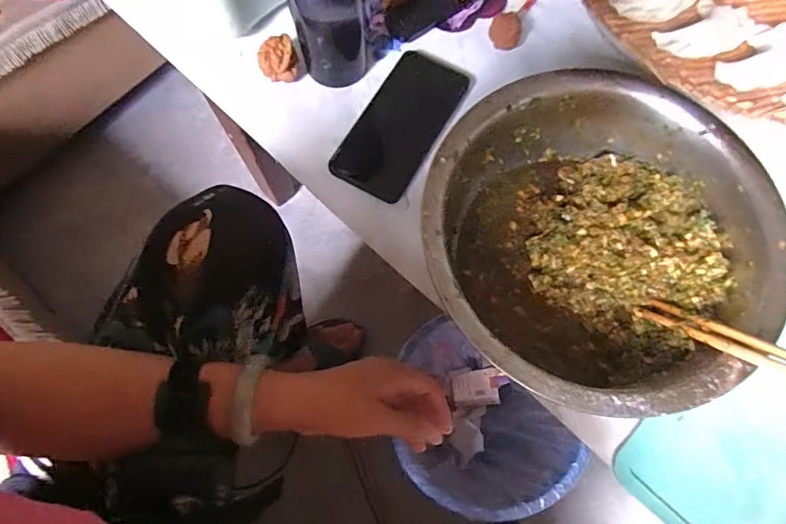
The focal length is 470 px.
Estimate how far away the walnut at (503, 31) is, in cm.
49.1
